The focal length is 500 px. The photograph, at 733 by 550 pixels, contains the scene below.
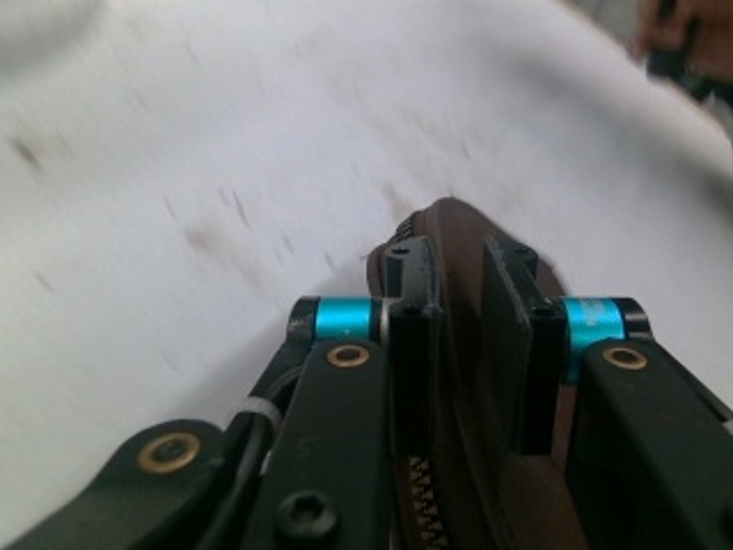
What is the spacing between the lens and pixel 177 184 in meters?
0.16

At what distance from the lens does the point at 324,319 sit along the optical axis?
0.289 ft

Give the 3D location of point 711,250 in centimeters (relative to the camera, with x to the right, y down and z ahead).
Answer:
(21.1, -1.5, 28.5)

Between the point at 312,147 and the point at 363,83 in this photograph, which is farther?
the point at 363,83

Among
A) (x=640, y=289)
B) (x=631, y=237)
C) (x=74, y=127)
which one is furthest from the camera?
(x=631, y=237)

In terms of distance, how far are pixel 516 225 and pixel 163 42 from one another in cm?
16.0

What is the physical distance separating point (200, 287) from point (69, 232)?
3.5 cm

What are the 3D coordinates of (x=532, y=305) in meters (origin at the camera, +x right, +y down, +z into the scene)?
(0.028, 0.005, 0.081)

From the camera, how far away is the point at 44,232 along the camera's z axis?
0.437 feet

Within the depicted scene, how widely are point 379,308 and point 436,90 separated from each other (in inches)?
8.14

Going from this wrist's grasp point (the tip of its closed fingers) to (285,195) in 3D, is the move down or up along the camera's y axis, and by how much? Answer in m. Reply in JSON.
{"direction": "up", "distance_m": 0.034}

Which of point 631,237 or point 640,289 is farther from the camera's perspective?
point 631,237

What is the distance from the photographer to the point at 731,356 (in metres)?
0.23

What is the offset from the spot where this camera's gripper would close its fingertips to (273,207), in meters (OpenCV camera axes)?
(-0.050, -0.030, 0.056)

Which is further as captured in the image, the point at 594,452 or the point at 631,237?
the point at 631,237

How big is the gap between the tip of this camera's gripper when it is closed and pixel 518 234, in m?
0.12

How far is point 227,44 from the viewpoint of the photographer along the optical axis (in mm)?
213

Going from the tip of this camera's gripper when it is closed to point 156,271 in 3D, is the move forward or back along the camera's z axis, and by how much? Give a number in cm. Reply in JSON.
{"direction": "forward", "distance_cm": 2.6}

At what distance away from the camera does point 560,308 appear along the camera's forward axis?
8.1 cm

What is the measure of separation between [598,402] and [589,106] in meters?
0.34

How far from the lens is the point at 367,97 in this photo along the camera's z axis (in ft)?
0.76

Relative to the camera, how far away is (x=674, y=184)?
0.32 metres

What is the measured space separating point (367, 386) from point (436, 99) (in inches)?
8.67

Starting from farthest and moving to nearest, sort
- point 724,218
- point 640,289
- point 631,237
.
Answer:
1. point 724,218
2. point 631,237
3. point 640,289

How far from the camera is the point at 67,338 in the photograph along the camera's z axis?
12.0cm

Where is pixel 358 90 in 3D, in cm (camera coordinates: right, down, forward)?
(-0.3, -8.6, 23.2)

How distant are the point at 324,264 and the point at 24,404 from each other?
0.08m
